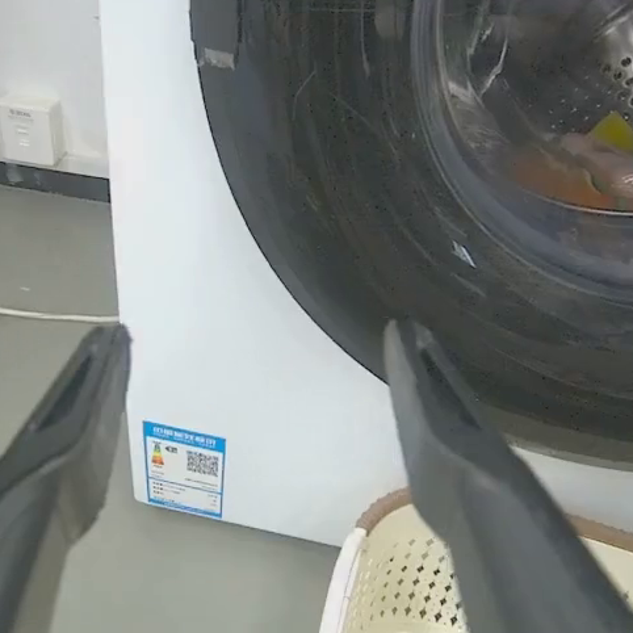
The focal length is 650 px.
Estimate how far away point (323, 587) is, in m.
0.556
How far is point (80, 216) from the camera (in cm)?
103.1
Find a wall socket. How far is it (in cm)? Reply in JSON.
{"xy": [33, 129], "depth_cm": 99.8}
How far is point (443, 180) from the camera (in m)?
0.345
